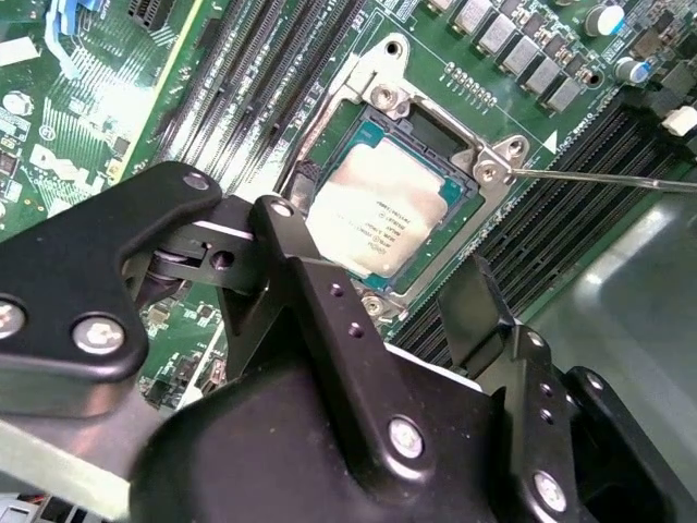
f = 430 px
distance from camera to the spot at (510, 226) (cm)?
16.7 cm.
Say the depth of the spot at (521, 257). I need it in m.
0.175 m.
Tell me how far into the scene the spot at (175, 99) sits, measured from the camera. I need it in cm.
13.3 cm.
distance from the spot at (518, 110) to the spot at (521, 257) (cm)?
5.8 cm.
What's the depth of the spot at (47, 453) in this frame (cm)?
5.6 cm.
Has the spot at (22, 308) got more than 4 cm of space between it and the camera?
Yes.
